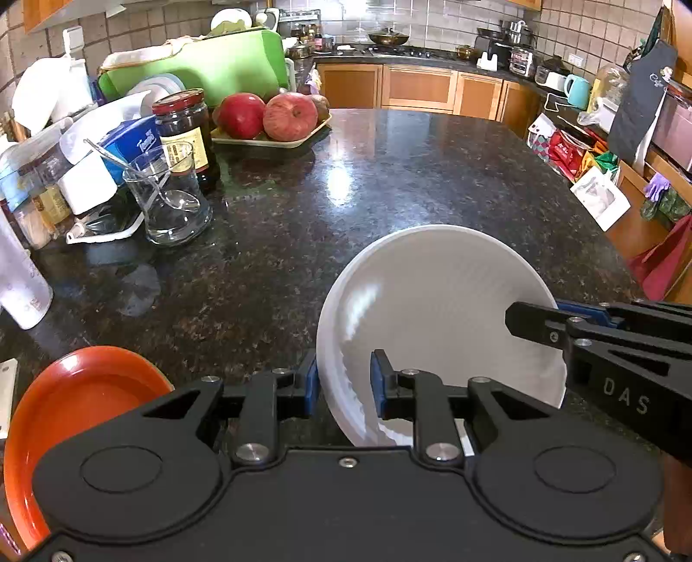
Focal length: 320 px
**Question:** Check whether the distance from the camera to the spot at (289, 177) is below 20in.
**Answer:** yes

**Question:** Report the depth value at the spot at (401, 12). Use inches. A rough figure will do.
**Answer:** 82

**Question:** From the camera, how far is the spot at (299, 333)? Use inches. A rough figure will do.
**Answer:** 9

